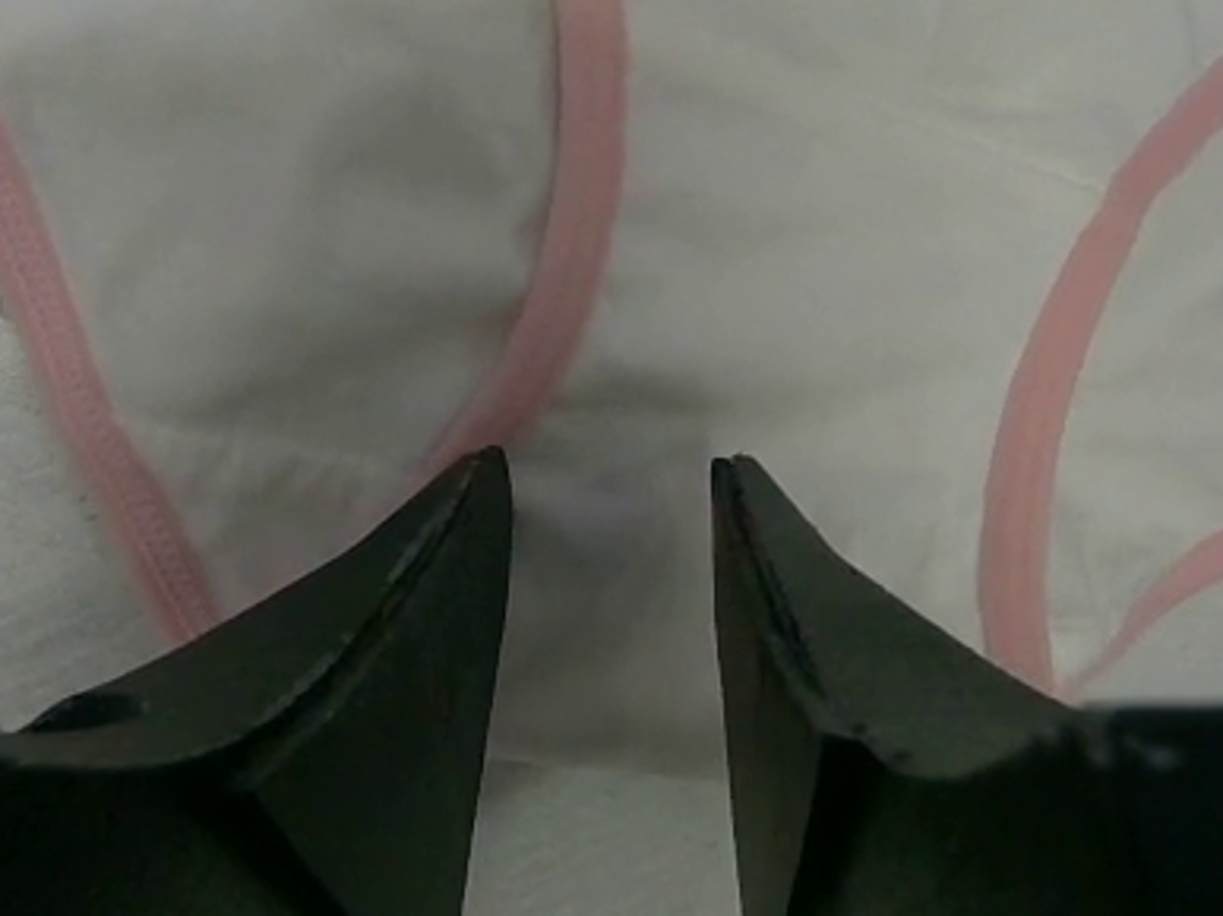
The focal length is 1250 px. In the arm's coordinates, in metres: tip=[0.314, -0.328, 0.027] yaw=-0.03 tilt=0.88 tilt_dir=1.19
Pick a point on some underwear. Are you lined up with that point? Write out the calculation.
Underwear: at (959, 42)
Going straight down, the gripper lands at: (583, 460)
Offset right in the picture ≈ 0.053 m
Offset up in the picture ≈ 0.056 m
Picture right, in the arm's axes = (cos(yaw), sin(yaw)) = (cos(-0.03), sin(-0.03)) = (1.000, -0.030)
Picture up, in the arm's axes = (-sin(yaw), cos(yaw)) = (0.030, 1.000)
Move = offset right × picture right + offset up × picture up = 0.053 × (1.000, -0.030) + 0.056 × (0.030, 1.000) = (0.055, 0.054) m
New position = tip + move = (0.314, -0.328) + (0.055, 0.054) = (0.369, -0.274) m
Distance to move = √(0.055² + 0.054²) = 0.077 m
Lined up (within 0.02 m)? 0.077 ≥ 0.02, so no
